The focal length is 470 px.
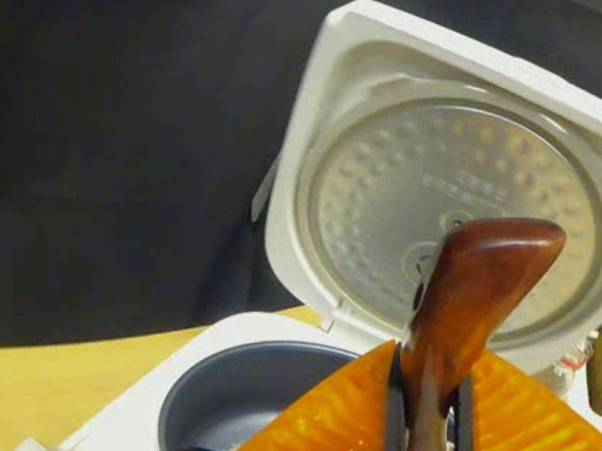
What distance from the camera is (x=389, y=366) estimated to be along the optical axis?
12.9 cm

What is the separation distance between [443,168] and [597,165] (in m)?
0.08

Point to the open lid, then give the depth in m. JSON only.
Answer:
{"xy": [493, 160], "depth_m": 0.221}

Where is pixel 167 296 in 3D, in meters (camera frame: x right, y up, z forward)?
(-0.288, -0.174, 0.929)

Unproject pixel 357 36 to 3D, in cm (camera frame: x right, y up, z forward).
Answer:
(2.4, 10.4, 20.5)

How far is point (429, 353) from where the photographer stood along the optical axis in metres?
0.11

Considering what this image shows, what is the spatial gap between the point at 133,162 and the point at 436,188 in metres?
0.73

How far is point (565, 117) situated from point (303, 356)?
0.775 feet

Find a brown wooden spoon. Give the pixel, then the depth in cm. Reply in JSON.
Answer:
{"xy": [478, 272], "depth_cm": 9.0}

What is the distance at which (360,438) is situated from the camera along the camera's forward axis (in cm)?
9.6

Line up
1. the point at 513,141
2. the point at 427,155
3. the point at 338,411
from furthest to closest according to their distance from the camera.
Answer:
1. the point at 427,155
2. the point at 513,141
3. the point at 338,411

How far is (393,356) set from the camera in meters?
0.13

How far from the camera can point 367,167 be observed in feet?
0.83

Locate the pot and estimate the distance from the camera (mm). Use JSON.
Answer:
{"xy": [238, 394], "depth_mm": 306}

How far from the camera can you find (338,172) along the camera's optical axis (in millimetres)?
263

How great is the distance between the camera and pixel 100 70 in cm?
73.8

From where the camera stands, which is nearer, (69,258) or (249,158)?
(249,158)

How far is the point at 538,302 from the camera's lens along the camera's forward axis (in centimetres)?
24.4

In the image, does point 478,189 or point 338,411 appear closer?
point 338,411

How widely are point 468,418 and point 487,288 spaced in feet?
0.13
